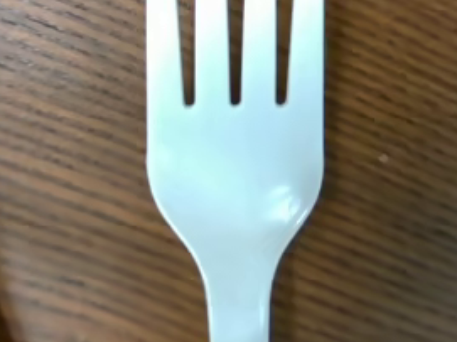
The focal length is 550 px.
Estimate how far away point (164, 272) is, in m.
0.102
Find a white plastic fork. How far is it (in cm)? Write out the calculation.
Pixel: (235, 154)
Edges: (157, 204), (312, 204)
Size in the image = 312 - 157 = 155 px
Physical size ~ 2.7 cm
Depth = focal length * physical size / size in the image = 550 * 2.7 / 155 = 9.6 cm
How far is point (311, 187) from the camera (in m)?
0.095
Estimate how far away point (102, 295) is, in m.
0.103
